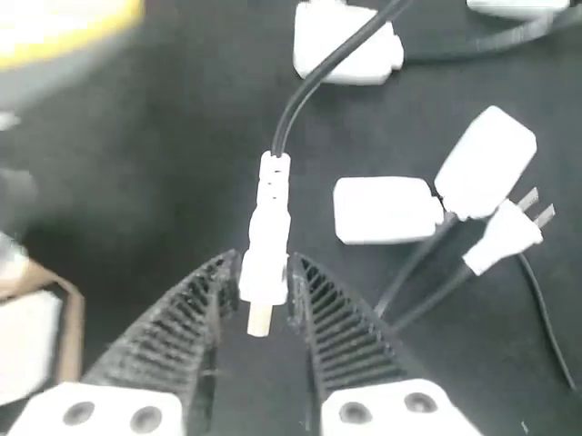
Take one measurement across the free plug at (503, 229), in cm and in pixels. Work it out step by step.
Actual size ≈ 2.5 cm
Opposite edges: (492, 218), (524, 250)
Apparent size = √((524 − 492)² + (250 − 218)²) = 45 px
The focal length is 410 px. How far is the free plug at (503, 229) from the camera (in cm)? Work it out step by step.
Distance = focal length × actual size / apparent size = 410 × 2.5 / 45 = 22.8 cm
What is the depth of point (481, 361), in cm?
23.1
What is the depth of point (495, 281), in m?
0.23
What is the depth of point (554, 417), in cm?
23.0
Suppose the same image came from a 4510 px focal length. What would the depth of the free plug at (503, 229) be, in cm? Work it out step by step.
Distance = focal length × actual size / apparent size = 4510 × 2.5 / 45 = 250.6 cm
